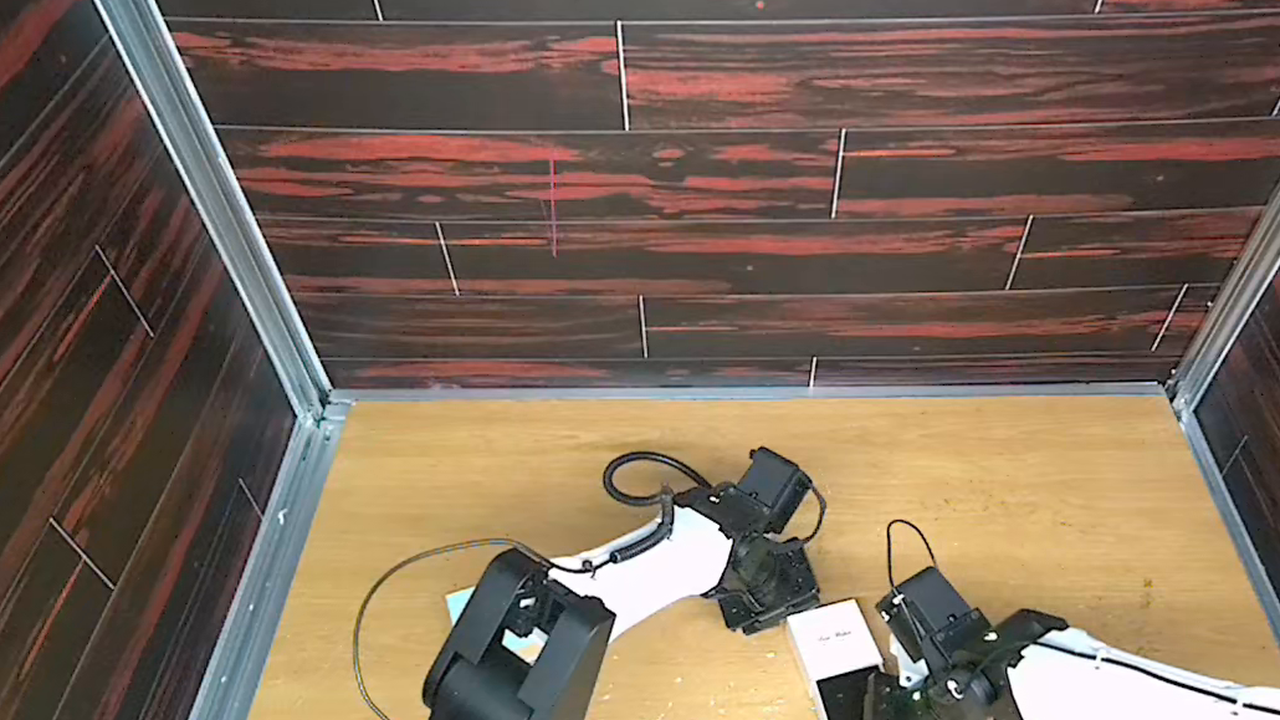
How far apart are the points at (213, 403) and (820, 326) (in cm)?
72.3
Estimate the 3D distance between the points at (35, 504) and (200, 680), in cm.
32.1
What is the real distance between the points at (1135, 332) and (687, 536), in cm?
77.6
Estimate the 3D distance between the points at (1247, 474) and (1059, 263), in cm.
36.1
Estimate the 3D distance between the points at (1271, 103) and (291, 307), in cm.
113.5
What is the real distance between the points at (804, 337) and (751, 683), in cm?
46.0
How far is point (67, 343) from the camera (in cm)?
79.5
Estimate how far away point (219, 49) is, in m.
0.894
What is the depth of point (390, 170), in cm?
99.2
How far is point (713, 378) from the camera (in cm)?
125.3
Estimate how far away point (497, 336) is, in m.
1.171
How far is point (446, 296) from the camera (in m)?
1.118
